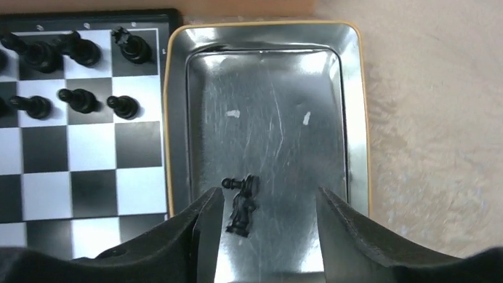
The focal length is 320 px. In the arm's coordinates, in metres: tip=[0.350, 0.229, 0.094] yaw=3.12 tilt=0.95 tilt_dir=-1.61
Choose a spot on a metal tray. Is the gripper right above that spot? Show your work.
Metal tray: at (265, 99)
Where the gripper would land: (268, 187)
Offset right in the picture ≈ -0.002 m
Offset up in the picture ≈ 0.064 m
Picture right, in the arm's axes = (cos(yaw), sin(yaw)) = (cos(3.12), sin(3.12)) = (-1.000, 0.022)
Picture up, in the arm's axes = (-sin(yaw), cos(yaw)) = (-0.022, -1.000)
Move = offset right × picture right + offset up × picture up = -0.002 × (-1.000, 0.022) + 0.064 × (-0.022, -1.000) = (0.001, -0.064) m
Goal = tip + move = (0.350, 0.229) + (0.001, -0.064) = (0.351, 0.165) m
Length of the move = √(0.001² + (-0.064)²) = 0.064 m
Lined up (within 0.02 m)? 0.064 ≥ 0.02, so no
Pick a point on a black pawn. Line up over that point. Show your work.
Black pawn: at (124, 105)
Where the gripper would land: (268, 187)
Offset right in the picture ≈ -0.094 m
Offset up in the picture ≈ 0.055 m
Picture right, in the arm's axes = (cos(yaw), sin(yaw)) = (cos(3.12), sin(3.12)) = (-1.000, 0.022)
Picture up, in the arm's axes = (-sin(yaw), cos(yaw)) = (-0.022, -1.000)
Move = offset right × picture right + offset up × picture up = -0.094 × (-1.000, 0.022) + 0.055 × (-0.022, -1.000) = (0.093, -0.057) m
Goal = tip + move = (0.350, 0.229) + (0.093, -0.057) = (0.443, 0.172) m
Length of the move = √(0.093² + (-0.057)²) = 0.109 m
Lined up before moving (within 0.02 m)? 0.109 ≥ 0.02, so no
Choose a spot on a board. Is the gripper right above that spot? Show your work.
Board: at (62, 177)
Where the gripper would land: (268, 187)
Offset right in the picture ≈ -0.140 m
Offset up in the picture ≈ 0.008 m
Picture right, in the arm's axes = (cos(yaw), sin(yaw)) = (cos(3.12), sin(3.12)) = (-1.000, 0.022)
Picture up, in the arm's axes = (-sin(yaw), cos(yaw)) = (-0.022, -1.000)
Move = offset right × picture right + offset up × picture up = -0.140 × (-1.000, 0.022) + 0.008 × (-0.022, -1.000) = (0.140, -0.011) m
Goal = tip + move = (0.350, 0.229) + (0.140, -0.011) = (0.490, 0.218) m
Length of the move = √(0.140² + (-0.011)²) = 0.140 m
Lined up (within 0.02 m)? 0.140 ≥ 0.02, so no
